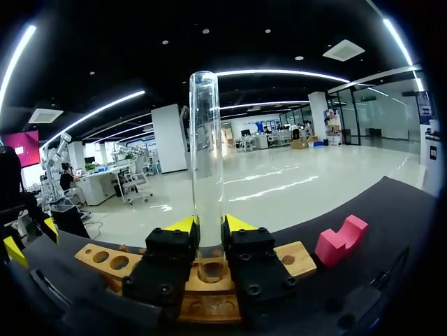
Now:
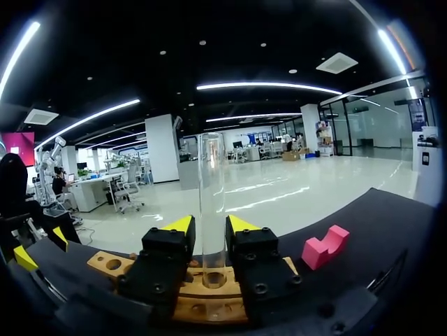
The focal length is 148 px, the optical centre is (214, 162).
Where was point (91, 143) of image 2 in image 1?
[98, 137]
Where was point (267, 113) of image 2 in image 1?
[275, 101]
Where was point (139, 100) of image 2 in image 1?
[144, 91]
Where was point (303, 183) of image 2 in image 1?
[312, 171]
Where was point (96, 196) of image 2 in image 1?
[105, 189]
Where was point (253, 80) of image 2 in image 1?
[260, 67]
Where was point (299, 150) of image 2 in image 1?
[307, 139]
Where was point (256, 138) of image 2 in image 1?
[264, 126]
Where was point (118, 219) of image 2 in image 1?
[126, 211]
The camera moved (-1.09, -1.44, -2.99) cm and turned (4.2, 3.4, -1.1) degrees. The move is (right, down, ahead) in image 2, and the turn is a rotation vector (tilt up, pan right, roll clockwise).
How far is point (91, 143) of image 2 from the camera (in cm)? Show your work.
In image 1: (98, 137)
Lens distortion: too large to triangulate
Depth ≈ 473.1 cm
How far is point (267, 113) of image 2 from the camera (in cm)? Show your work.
In image 1: (275, 101)
Lens distortion: too large to triangulate
Depth ≈ 517.9 cm
